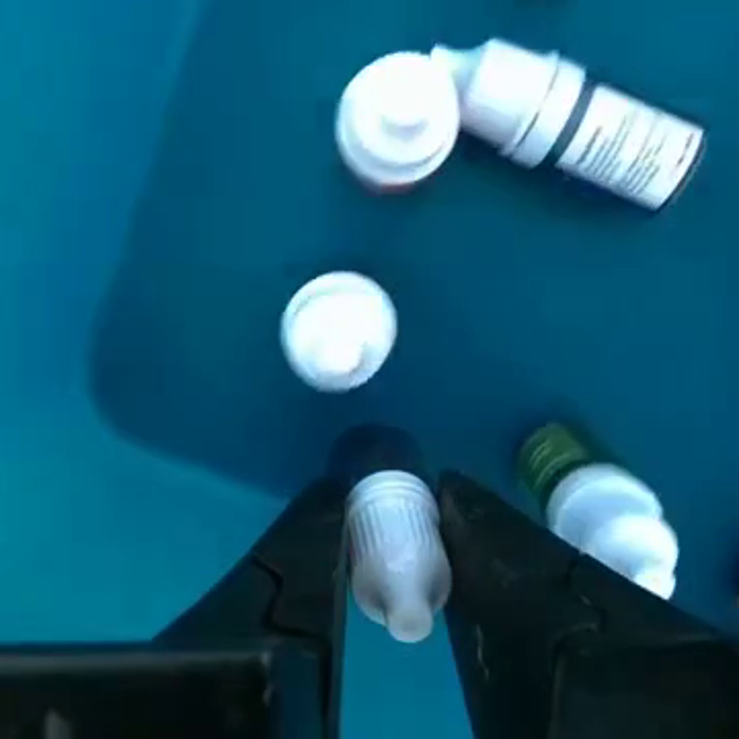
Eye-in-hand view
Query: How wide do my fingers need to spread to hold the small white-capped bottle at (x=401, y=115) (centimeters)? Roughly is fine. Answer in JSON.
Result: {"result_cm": 2}
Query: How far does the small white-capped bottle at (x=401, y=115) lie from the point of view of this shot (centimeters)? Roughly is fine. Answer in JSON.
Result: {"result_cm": 10}
